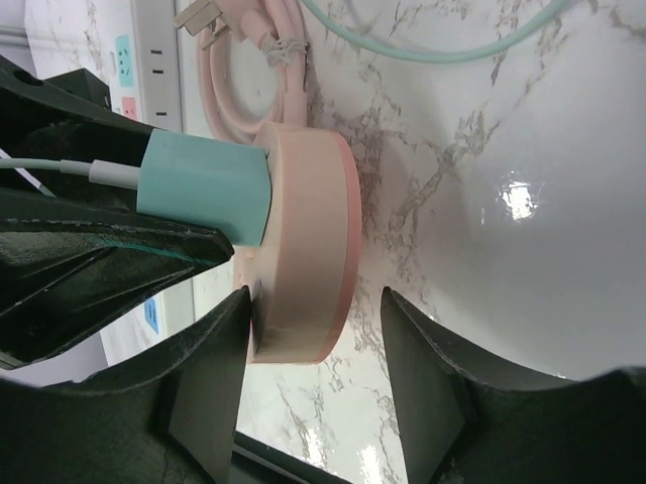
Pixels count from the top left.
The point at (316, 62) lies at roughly eighteen centimetres from the camera.
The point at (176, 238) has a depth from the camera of thirteen centimetres.
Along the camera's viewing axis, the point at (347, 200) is thirteen centimetres out.
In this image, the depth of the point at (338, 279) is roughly thirteen centimetres.
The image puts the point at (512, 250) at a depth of thirteen centimetres.
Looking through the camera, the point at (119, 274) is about thirteen centimetres away.
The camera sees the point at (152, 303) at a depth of thirty-five centimetres.
